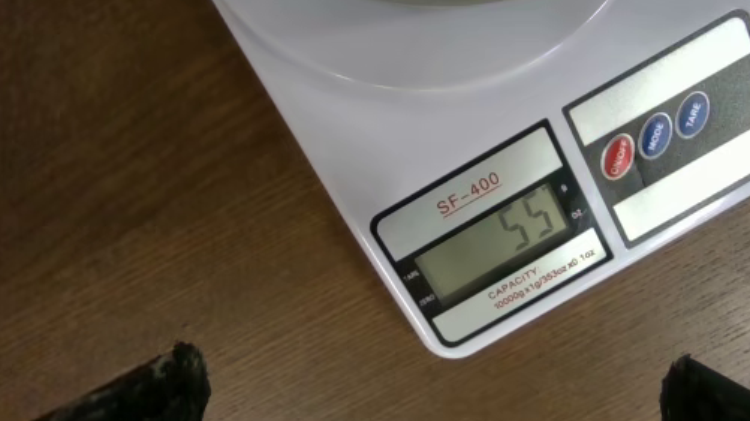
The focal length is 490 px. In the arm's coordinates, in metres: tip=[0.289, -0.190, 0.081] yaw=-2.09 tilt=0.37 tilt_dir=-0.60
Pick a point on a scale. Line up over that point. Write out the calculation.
Scale: at (535, 123)
Going straight down, the gripper lands at: (434, 289)
Error right in the image: about 0.032 m
Error up in the image: about 0.056 m
Image right, in the arm's axes = (cos(yaw), sin(yaw)) = (cos(-2.09), sin(-2.09)) = (-0.496, -0.868)
Image up, in the arm's axes = (-sin(yaw), cos(yaw)) = (0.868, -0.496)
Move = error right * image right + error up * image up = 0.032 * (-0.496, -0.868) + 0.056 * (0.868, -0.496) = (0.033, -0.056) m
Goal = tip + move = (0.289, -0.190) + (0.033, -0.056) = (0.322, -0.246) m
Distance to move = sqrt(0.033^2 + (-0.056)^2) = 0.065 m
Lined up to begin with (within 0.02 m)? 0.065 >= 0.02, so no
